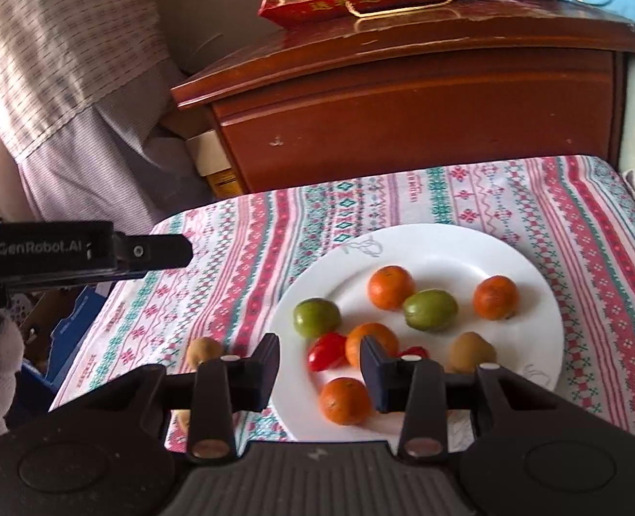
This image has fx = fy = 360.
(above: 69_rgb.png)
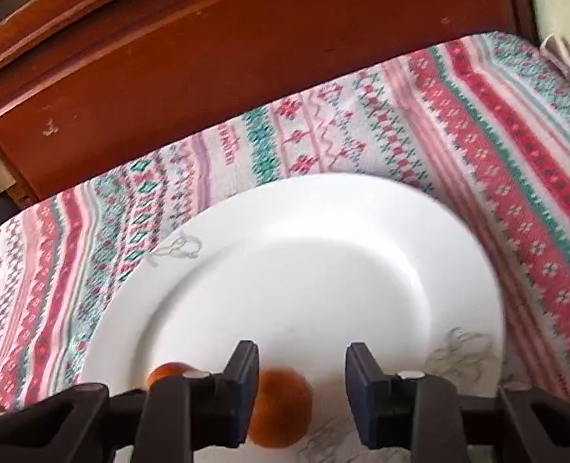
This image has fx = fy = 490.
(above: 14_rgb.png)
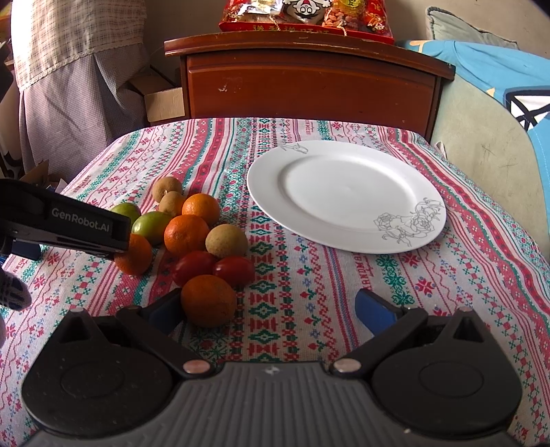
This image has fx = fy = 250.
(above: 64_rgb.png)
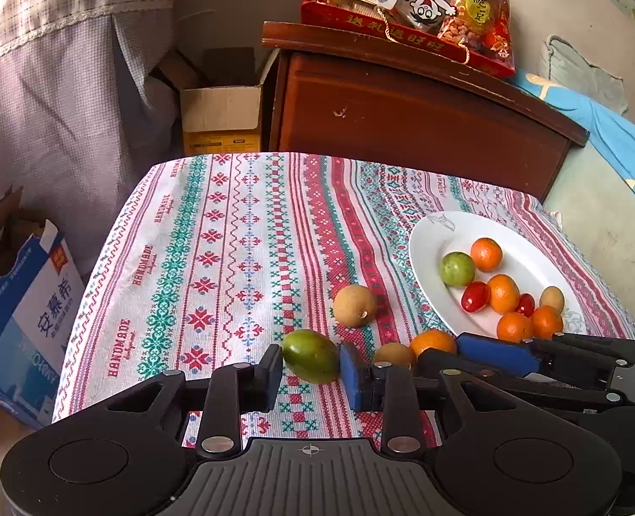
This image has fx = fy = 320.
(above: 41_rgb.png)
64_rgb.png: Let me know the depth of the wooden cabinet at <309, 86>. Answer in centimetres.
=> 36.6
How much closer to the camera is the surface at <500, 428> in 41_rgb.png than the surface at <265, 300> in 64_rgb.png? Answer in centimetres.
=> 9.9
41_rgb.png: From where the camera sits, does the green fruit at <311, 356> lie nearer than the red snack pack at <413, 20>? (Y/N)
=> Y
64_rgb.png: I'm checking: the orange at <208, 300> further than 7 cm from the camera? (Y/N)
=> Y
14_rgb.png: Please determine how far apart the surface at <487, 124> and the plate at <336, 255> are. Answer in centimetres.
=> 12.5
